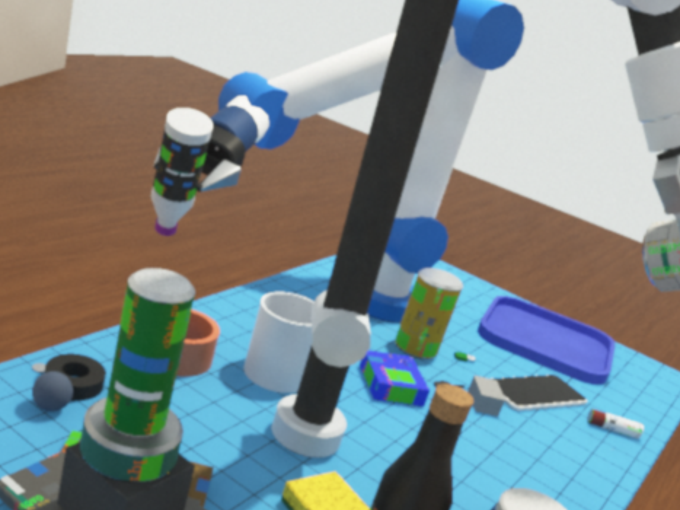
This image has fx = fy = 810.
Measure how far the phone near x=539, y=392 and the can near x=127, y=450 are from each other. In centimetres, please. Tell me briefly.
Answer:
Roughly 72.6 centimeters in a straight line.
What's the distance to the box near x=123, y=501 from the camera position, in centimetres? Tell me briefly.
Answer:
About 63.2 centimeters.
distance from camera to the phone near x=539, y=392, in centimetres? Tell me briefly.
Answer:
119.6 centimeters from the camera.
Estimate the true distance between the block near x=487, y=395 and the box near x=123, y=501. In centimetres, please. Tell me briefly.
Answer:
Estimated: 59.7 centimeters.
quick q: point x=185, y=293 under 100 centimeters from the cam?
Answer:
yes
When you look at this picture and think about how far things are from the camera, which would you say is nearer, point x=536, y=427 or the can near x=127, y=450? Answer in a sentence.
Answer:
I'd say the can near x=127, y=450.
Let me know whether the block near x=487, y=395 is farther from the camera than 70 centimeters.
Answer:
yes
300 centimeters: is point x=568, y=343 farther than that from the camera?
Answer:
no
